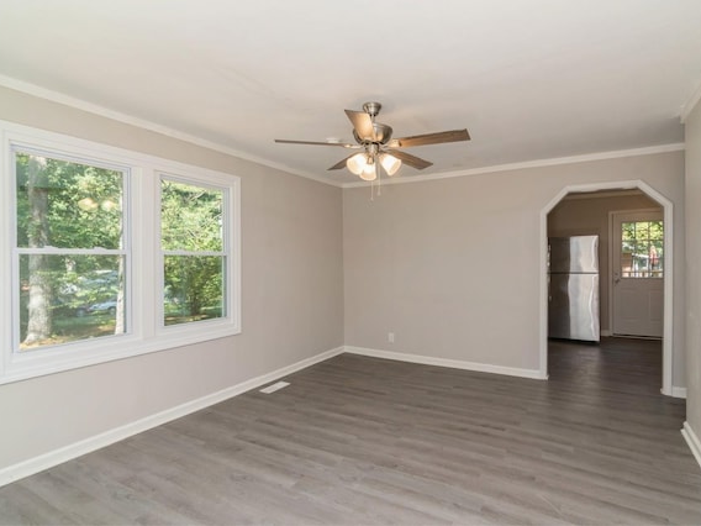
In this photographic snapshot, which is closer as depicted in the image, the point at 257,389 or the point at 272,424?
the point at 272,424

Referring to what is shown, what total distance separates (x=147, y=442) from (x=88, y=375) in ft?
2.17

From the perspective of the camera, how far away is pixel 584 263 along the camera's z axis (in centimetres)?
642

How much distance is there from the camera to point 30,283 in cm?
274

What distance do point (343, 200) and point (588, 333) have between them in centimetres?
443

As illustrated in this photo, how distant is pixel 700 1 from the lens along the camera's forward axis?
170 centimetres

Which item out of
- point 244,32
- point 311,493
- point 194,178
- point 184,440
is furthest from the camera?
point 194,178

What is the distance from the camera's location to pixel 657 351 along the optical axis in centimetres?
566

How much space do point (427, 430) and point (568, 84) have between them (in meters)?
2.71

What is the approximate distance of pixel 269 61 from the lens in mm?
2257

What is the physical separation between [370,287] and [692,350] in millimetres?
3645

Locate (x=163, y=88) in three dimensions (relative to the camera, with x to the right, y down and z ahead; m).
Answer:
(-1.22, -1.14, 2.65)

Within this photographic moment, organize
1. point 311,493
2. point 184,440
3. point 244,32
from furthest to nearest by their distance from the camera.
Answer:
point 184,440 > point 311,493 > point 244,32

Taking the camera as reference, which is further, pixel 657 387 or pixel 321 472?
pixel 657 387

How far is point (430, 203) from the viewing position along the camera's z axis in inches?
204

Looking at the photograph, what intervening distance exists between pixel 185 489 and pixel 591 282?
251 inches

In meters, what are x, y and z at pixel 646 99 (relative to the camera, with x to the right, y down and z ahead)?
(2.08, -1.15, 2.73)

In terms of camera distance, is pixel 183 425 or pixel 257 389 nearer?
pixel 183 425

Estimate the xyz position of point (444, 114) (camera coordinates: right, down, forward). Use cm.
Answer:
(72, -113, 302)

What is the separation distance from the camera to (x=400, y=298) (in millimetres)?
5456

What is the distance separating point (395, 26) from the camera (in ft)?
6.29

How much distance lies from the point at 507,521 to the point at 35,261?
333cm

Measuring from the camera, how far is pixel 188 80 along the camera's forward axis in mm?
2531
